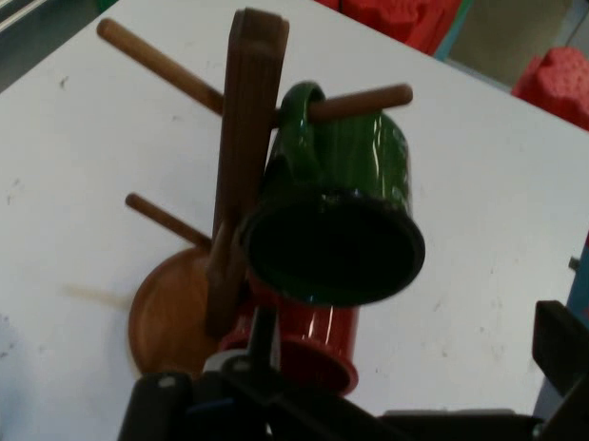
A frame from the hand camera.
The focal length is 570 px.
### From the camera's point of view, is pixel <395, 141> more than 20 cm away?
Yes

